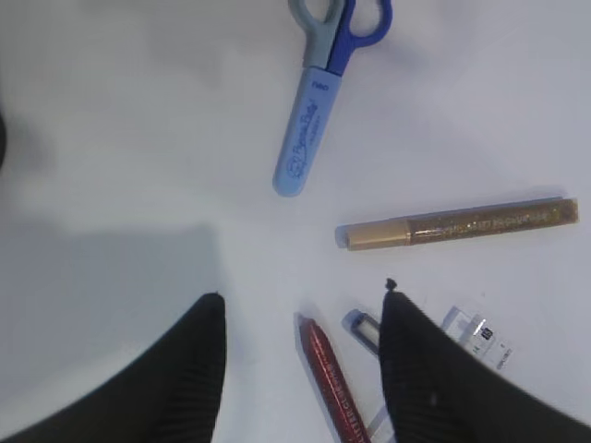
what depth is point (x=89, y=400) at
7.3 cm
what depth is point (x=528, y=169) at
25.8 cm
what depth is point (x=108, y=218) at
23.0 cm
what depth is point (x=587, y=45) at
26.4 cm
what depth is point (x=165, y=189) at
23.4 cm
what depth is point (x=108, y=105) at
23.1 cm
